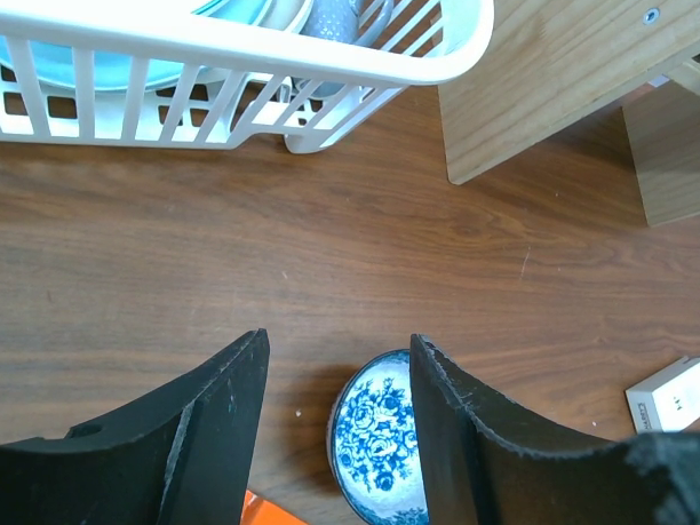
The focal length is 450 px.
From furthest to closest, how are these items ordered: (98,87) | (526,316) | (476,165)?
(526,316) > (476,165) > (98,87)

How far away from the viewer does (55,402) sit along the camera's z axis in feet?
0.848

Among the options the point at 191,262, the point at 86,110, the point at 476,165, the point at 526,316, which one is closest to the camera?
the point at 86,110

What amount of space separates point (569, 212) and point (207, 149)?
436mm

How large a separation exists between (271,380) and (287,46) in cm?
22.1

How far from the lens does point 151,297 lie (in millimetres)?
296

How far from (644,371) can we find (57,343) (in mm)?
625

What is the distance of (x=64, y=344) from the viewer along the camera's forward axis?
26.7cm

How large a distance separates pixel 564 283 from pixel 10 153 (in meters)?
0.523

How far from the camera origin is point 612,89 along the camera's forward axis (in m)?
0.310

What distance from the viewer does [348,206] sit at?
15.31 inches

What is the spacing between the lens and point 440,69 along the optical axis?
242 mm

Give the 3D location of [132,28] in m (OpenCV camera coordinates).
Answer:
(-0.080, -0.086, 0.166)

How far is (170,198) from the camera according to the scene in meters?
0.317

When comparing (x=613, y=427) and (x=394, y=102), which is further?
(x=613, y=427)

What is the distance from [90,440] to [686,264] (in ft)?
2.722

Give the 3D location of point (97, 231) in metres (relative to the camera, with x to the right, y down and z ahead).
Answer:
(-0.163, -0.020, 0.290)

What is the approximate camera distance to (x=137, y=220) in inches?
11.93

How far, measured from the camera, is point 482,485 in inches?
2.52

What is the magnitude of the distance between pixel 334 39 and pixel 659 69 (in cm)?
22.8

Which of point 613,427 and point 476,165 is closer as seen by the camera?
point 476,165

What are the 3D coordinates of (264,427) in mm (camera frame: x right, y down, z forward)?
(-60, 115, 312)

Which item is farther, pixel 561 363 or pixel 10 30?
pixel 561 363
